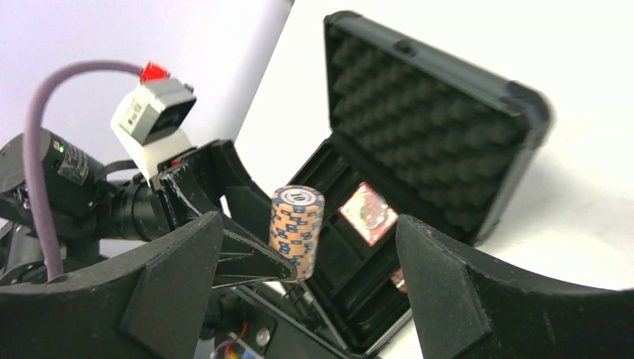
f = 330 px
### By how much should the gripper move forward to bring its tips level with the case? A rough figure will do.
The approach-axis offset between the TCP and the case is 209 millimeters.

### In this wrist-cam shot, is the case on the left or the right side of the fingers?
From the hand's current position, the case is to the right.

